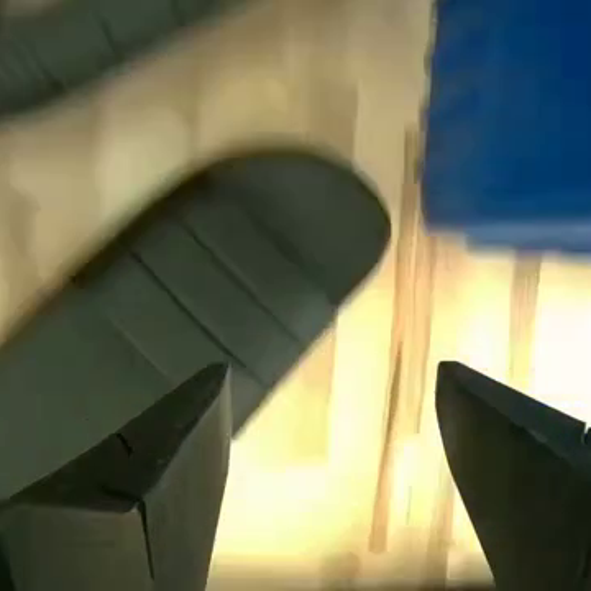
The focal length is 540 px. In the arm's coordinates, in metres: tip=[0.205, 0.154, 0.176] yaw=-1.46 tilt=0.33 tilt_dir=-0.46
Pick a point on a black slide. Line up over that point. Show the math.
Black slide: at (220, 284)
Where the gripper would land: (266, 308)
Offset right in the picture ~ -0.020 m
Offset up in the picture ~ 0.010 m
Picture right, in the arm's axes = (cos(yaw), sin(yaw)) = (cos(-1.46), sin(-1.46)) = (0.111, -0.994)
Picture up, in the arm's axes = (-sin(yaw), cos(yaw)) = (0.994, 0.111)
Move = offset right * picture right + offset up * picture up = -0.020 * (0.111, -0.994) + 0.010 * (0.994, 0.111) = (0.008, 0.021) m
New position = tip + move = (0.205, 0.154) + (0.008, 0.021) = (0.213, 0.175) m
Length of the move = sqrt(0.008**2 + 0.021**2) = 0.022 m
Already lined up (within 0.02 m)? 0.022 >= 0.02, so no
